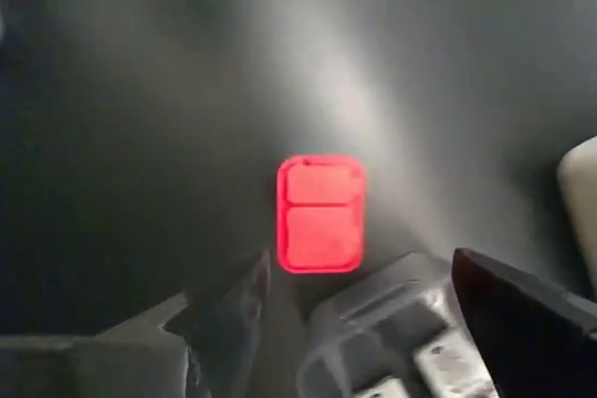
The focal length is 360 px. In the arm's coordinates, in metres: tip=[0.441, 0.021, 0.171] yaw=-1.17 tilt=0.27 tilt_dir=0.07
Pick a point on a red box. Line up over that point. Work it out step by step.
Red box: pixel (321, 180)
Spot straight below the gripper: (337, 216)
Error right in the picture ≈ -0.009 m
Error up in the picture ≈ 0.019 m
Picture right, in the arm's axes = (cos(yaw), sin(yaw)) = (cos(-1.17), sin(-1.17)) = (0.390, -0.921)
Picture up, in the arm's axes = (-sin(yaw), cos(yaw)) = (0.921, 0.390)
Move = error right × picture right + error up × picture up = -0.009 × (0.390, -0.921) + 0.019 × (0.921, 0.390) = (0.014, 0.016) m
New position = tip + move = (0.441, 0.021) + (0.014, 0.016) = (0.455, 0.037) m
Length of the move = √(0.014² + 0.016²) = 0.021 m
Already lined up (within 0.02 m)? 0.021 ≥ 0.02, so no
